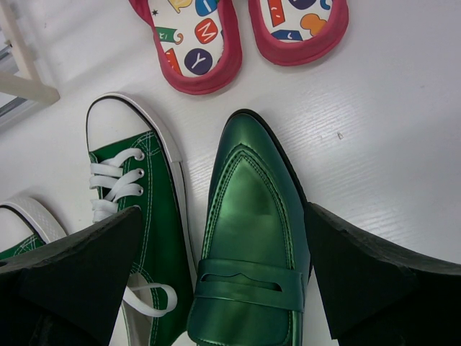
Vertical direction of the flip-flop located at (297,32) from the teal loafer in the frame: up
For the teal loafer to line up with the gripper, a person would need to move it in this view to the left.
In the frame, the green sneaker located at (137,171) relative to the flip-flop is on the left.
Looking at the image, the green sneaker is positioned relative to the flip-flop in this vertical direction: down.
